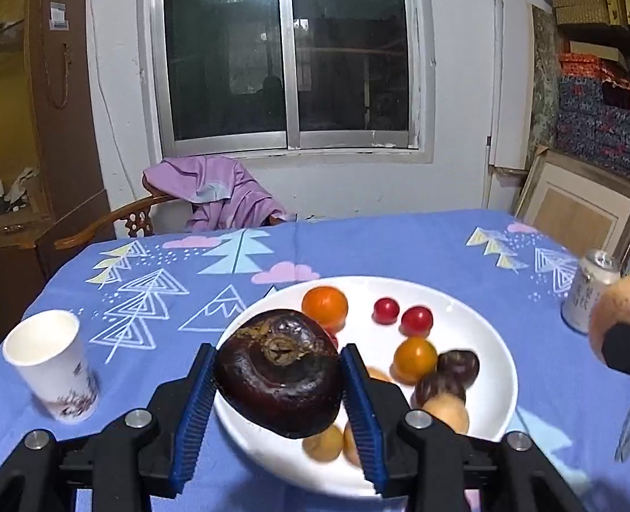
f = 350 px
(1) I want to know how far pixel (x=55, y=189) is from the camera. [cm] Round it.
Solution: Roughly 90 centimetres
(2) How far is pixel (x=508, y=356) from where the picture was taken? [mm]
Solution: Roughly 263 millimetres
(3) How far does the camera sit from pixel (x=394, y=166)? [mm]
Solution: Roughly 1407 millimetres
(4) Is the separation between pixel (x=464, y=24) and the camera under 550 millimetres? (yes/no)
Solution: No
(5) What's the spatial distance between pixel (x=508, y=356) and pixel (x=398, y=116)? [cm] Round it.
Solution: Roughly 140 centimetres
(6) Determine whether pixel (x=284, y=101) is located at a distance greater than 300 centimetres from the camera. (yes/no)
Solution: No
